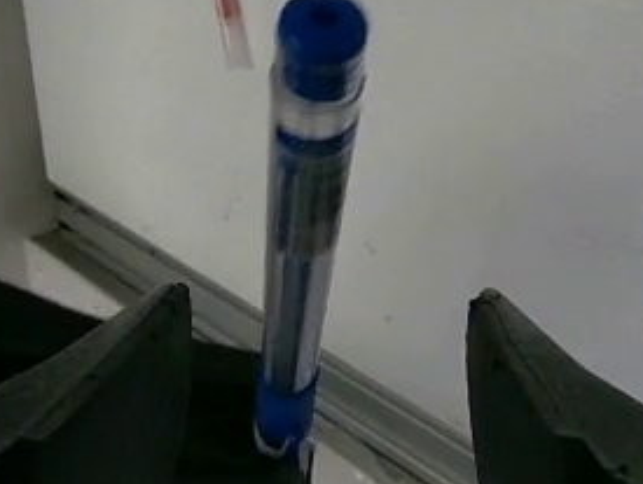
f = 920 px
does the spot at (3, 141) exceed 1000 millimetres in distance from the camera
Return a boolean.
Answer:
False
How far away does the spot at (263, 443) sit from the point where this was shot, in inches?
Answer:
Approx. 6.8 inches.
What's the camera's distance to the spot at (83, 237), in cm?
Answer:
Approx. 80.7 centimetres.
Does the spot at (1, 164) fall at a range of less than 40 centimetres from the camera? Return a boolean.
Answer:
False
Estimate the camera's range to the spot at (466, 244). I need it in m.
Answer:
Approx. 0.437 metres.
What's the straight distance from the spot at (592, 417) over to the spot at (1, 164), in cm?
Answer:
Approx. 78.8 centimetres.
